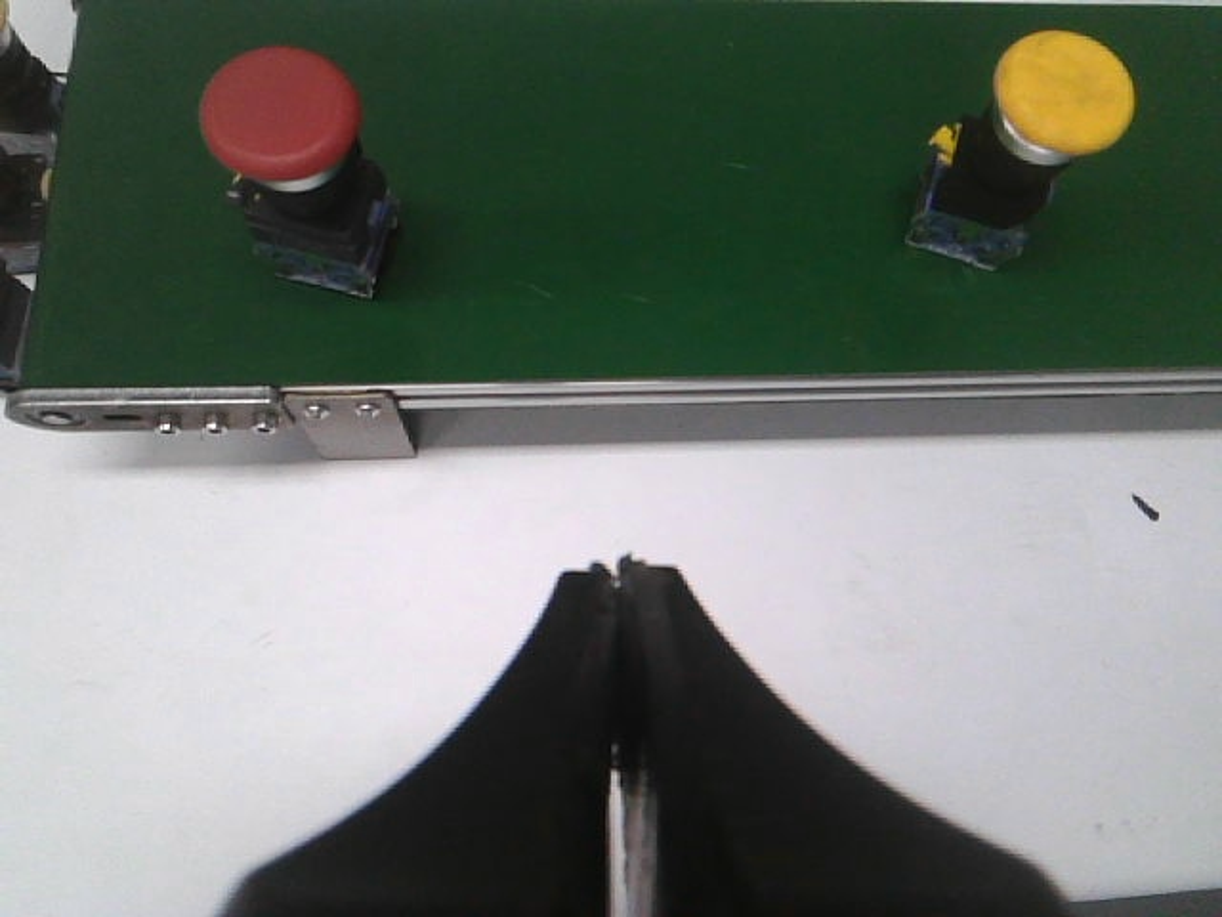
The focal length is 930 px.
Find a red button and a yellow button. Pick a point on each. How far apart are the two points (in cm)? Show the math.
Red button: at (277, 109), depth ≈ 24.0 cm
Yellow button: at (1066, 94), depth ≈ 25.4 cm
Offset across the image ≈ 20.7 cm
Depth offset = 25.4 - 24.0 = 1.4 cm
Distance = √(offset across the image² + depth offset²) = √(20.7² + 1.4²) = 20.7 cm
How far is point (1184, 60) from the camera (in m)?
0.346
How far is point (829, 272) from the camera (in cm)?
31.1
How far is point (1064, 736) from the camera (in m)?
0.335
